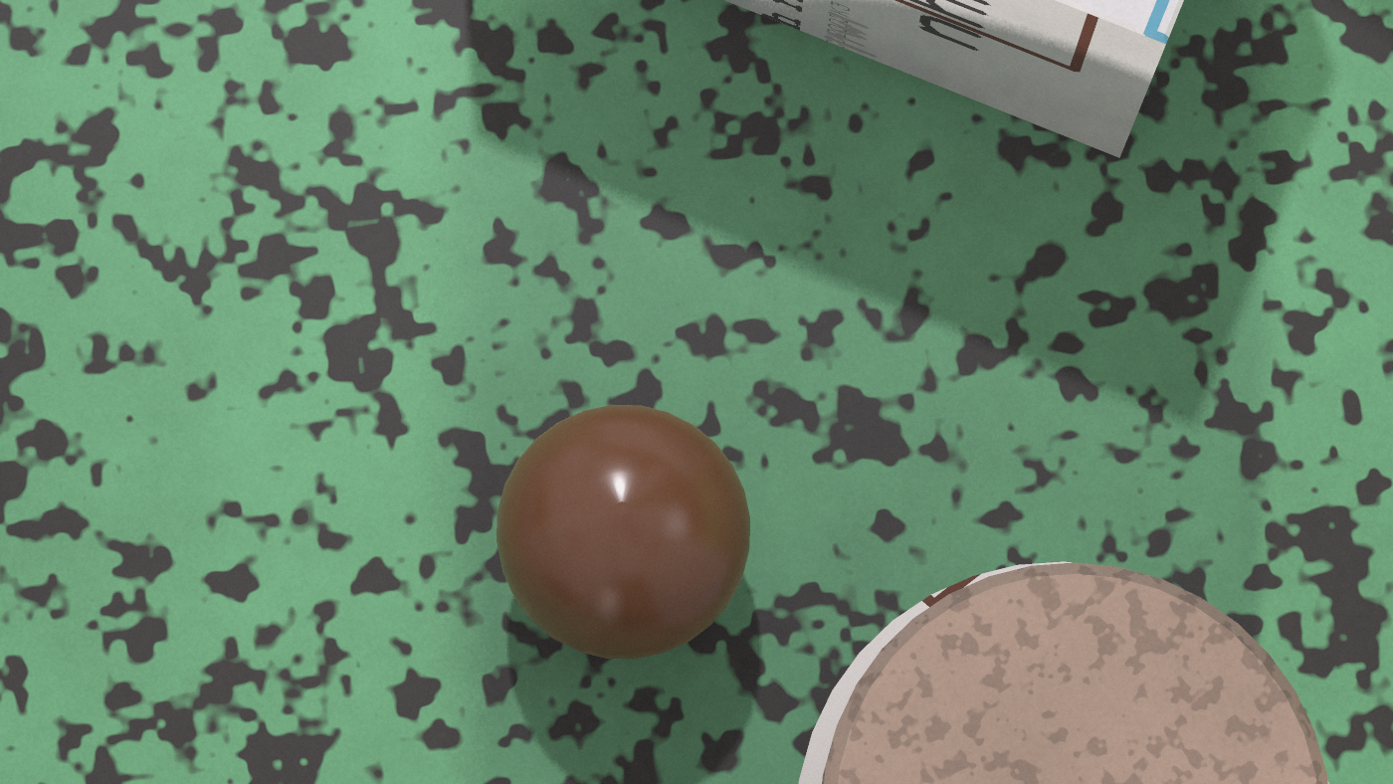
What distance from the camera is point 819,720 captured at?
619 millimetres

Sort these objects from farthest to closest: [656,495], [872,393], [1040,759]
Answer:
1. [872,393]
2. [656,495]
3. [1040,759]

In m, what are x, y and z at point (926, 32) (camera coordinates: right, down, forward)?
(0.039, -0.062, 0.703)

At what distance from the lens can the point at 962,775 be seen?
23.51 inches

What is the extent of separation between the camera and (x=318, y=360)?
719 mm

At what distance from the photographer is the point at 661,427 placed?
2.234 ft

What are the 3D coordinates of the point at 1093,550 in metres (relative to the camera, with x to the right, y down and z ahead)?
(0.069, 0.028, 0.713)

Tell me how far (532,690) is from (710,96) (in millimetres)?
111

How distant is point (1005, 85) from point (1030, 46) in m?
0.03

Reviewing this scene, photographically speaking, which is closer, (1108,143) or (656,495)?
(656,495)

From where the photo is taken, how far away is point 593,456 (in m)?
0.68

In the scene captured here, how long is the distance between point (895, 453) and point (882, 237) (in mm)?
39

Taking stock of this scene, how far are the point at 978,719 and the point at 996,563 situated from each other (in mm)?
115

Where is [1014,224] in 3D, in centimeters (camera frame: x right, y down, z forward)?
(5.6, -3.0, 72.5)

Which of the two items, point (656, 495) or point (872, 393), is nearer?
point (656, 495)

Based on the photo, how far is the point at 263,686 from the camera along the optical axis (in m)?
0.71

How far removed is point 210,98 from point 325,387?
0.186 feet

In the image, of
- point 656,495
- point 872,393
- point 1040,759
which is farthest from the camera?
point 872,393

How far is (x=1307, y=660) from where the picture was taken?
70.9cm

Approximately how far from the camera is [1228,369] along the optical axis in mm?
720

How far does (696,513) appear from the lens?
67.4 centimetres

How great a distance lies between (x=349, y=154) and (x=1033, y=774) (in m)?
0.20
